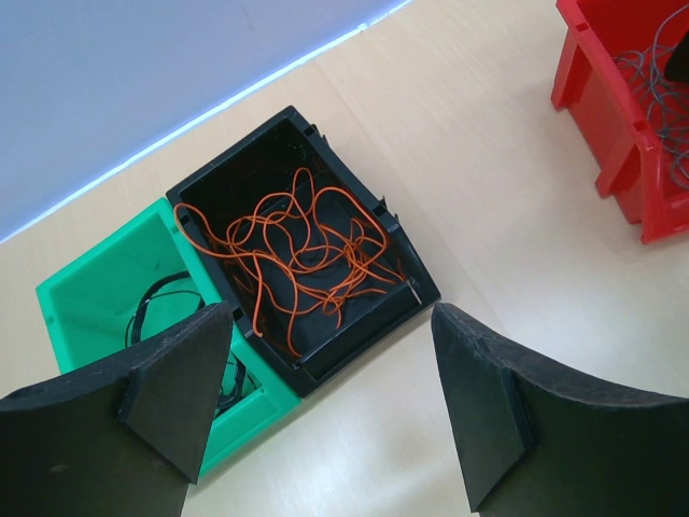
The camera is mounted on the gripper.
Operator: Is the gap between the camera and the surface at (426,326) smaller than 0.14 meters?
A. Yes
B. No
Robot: B. No
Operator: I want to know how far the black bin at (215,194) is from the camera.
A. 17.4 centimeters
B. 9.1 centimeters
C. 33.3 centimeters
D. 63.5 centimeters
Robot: C. 33.3 centimeters
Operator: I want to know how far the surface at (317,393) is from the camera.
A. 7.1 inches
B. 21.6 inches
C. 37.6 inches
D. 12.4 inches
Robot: D. 12.4 inches
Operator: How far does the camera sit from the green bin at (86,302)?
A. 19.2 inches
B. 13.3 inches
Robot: B. 13.3 inches
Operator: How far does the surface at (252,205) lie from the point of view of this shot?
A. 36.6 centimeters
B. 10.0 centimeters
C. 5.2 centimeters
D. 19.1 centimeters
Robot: A. 36.6 centimeters
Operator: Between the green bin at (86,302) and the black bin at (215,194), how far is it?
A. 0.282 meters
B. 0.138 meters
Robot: B. 0.138 meters
